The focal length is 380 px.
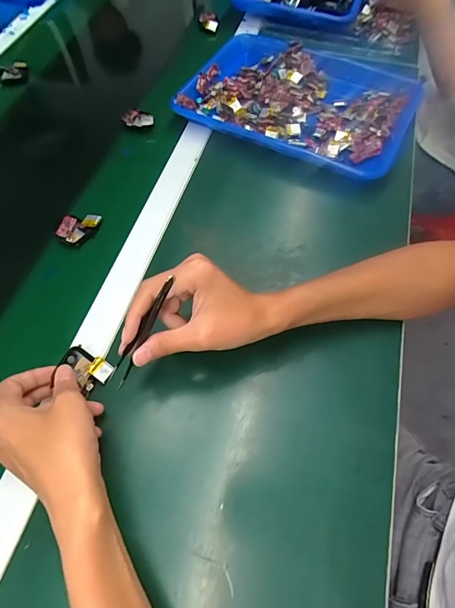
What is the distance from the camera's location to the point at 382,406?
0.378 metres

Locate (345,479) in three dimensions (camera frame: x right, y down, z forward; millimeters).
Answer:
(105, 155, 337)

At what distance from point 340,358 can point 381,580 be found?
18.9 centimetres

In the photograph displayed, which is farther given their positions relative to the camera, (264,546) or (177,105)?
(177,105)

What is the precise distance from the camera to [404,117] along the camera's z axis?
0.571 meters

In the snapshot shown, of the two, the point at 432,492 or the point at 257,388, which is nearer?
the point at 257,388

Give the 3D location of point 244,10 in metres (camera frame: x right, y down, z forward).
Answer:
(0.032, -0.547, 0.712)

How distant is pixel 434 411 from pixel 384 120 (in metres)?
0.827

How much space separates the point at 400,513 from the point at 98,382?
16.51 inches

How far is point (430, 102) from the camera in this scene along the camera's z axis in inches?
32.18

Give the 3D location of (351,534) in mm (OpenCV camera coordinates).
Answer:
(102, 189, 313)

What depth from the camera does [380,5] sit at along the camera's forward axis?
0.684 meters

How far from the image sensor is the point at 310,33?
2.278 ft

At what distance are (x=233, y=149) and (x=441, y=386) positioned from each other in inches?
36.83

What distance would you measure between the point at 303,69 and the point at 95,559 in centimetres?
68.3

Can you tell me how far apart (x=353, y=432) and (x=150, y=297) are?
22.9 cm

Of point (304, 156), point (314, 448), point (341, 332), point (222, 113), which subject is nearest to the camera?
point (314, 448)

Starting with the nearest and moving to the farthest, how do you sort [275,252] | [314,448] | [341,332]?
1. [314,448]
2. [341,332]
3. [275,252]

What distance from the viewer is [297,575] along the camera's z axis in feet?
0.992

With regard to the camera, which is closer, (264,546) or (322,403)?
(264,546)

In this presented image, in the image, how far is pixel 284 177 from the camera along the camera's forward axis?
53.5cm

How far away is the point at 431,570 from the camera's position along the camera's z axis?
0.427 metres

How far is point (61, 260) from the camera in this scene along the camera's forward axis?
0.481 meters
